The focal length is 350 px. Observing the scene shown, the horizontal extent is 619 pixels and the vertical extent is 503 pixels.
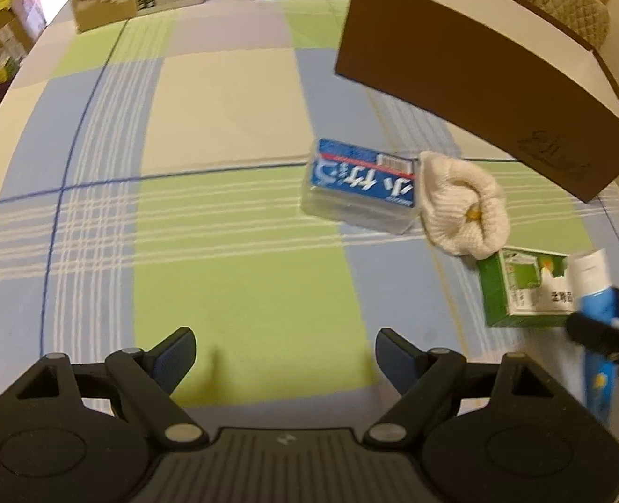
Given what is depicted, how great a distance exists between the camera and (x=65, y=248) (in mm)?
212

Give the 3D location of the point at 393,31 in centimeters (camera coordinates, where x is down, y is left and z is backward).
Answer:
(-20.0, -8.0, -26.7)

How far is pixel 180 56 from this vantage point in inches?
12.63

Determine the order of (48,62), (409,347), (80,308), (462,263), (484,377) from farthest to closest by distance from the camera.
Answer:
(48,62) → (462,263) → (80,308) → (409,347) → (484,377)

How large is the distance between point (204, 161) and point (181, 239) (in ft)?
0.23

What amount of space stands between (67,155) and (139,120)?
0.07 metres

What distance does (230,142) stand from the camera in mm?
275

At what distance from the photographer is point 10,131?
247mm

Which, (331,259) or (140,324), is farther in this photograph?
(331,259)

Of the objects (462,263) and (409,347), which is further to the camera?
(462,263)

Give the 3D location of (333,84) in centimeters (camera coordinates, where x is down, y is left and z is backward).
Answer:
(-17.0, -2.6, -32.7)

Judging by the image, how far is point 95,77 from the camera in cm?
29.2

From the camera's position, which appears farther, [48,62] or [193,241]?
[48,62]

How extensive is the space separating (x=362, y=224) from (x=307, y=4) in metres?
0.37

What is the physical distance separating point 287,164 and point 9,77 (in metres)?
0.90

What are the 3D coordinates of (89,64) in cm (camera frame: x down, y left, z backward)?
(-21.7, 25.1, -30.0)

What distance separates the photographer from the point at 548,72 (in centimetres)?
22.8

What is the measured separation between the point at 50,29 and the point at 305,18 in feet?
1.26

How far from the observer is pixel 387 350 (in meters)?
0.13

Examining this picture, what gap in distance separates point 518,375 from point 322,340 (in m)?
0.14

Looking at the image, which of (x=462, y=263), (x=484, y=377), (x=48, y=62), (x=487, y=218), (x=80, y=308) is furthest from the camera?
(x=48, y=62)

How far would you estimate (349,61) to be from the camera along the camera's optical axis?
1.029 feet

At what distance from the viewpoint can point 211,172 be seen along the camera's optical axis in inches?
10.18
